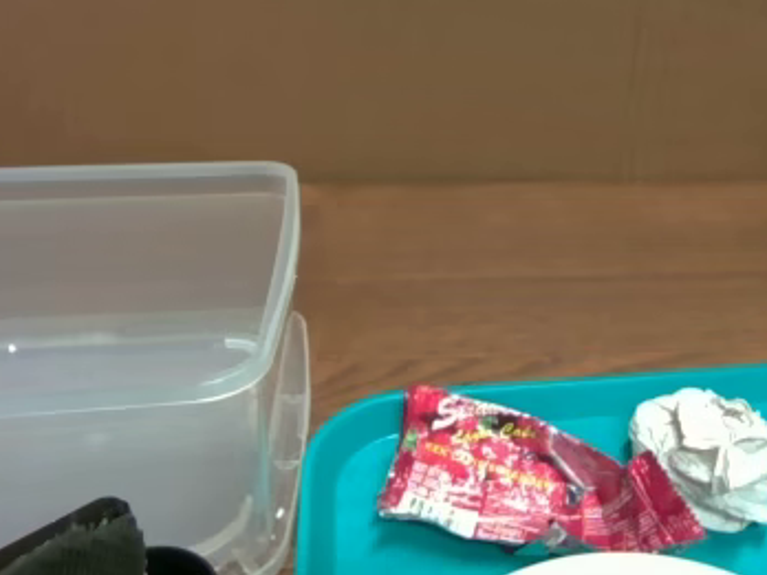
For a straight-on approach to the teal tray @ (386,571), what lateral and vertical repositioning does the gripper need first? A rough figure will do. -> It needs 4 cm to the left and 15 cm down.
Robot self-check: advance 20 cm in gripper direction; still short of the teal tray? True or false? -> False
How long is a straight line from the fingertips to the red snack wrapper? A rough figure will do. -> Estimated at 21 cm.
